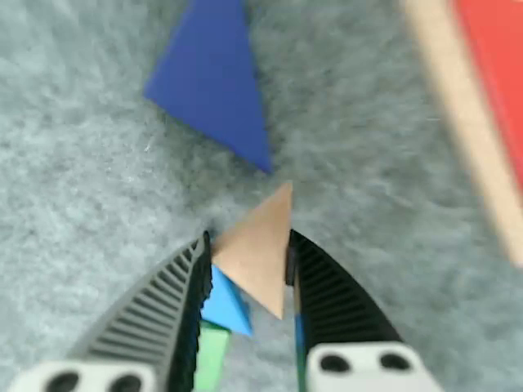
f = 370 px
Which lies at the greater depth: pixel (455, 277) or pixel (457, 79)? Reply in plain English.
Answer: Between pixel (455, 277) and pixel (457, 79), the object deeper in the scene is pixel (455, 277).
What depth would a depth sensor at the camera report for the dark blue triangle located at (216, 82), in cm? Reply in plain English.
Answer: The dark blue triangle located at (216, 82) sits 11.4 cm from the camera.
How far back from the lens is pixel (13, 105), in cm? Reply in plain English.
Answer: The image puts pixel (13, 105) at a depth of 12.8 cm.
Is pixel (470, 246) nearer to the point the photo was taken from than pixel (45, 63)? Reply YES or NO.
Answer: NO.
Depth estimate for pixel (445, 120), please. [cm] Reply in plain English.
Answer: In this image, the depth of pixel (445, 120) is roughly 12.8 cm.
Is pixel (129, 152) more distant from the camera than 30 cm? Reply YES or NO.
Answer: NO.
